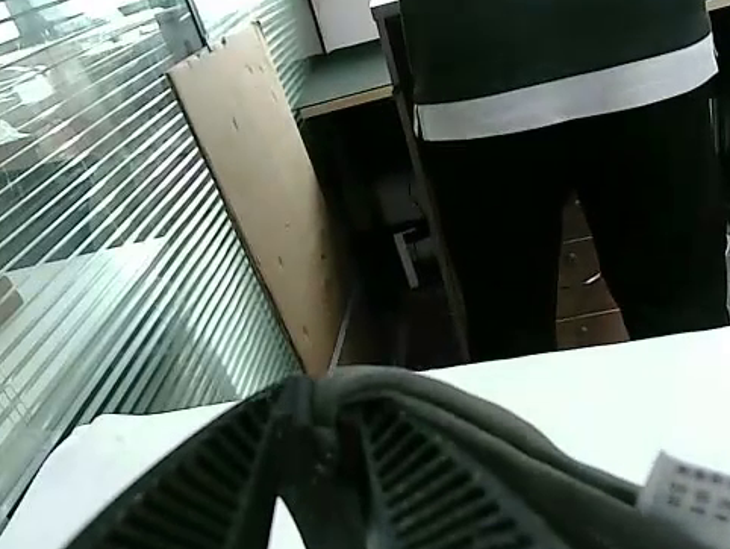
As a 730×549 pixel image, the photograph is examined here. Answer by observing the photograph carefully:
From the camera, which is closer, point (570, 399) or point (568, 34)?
point (570, 399)

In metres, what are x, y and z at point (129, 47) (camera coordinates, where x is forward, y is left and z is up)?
(1.195, 0.410, 0.394)

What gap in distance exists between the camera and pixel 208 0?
1.526 metres

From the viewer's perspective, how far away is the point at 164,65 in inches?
50.79

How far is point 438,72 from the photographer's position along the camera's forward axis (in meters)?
0.856

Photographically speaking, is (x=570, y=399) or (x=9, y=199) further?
(x=9, y=199)

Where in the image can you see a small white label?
(698, 499)

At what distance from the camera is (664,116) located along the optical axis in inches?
34.33

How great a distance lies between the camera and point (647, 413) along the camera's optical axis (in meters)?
0.540

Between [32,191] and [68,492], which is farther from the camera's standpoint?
[32,191]

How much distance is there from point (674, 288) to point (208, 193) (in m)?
0.846

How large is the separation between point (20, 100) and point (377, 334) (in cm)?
127.5

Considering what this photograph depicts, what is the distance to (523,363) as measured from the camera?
0.626 meters

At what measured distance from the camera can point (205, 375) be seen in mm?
1174

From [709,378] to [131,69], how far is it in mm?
1023

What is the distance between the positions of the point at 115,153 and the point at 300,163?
707 mm

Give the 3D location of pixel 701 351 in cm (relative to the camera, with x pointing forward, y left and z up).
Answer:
(57.8, -28.2, -6.4)

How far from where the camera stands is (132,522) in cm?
8.8
